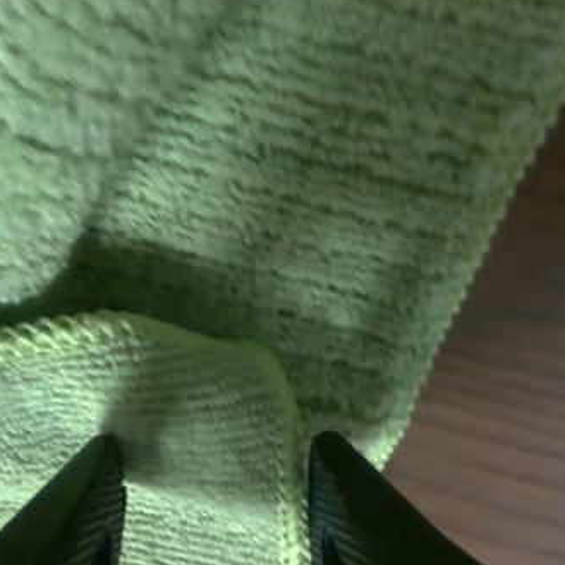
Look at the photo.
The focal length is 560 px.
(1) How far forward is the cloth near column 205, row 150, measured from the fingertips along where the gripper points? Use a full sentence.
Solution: The forward offset of the cloth near column 205, row 150 from the gripper's fingertips along the tool axis is 0.4 inches.
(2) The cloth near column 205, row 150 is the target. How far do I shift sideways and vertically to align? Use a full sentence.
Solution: The horizontal and vertical correction to target the cloth near column 205, row 150 is 0.0 inches to the left and 2.1 inches up.
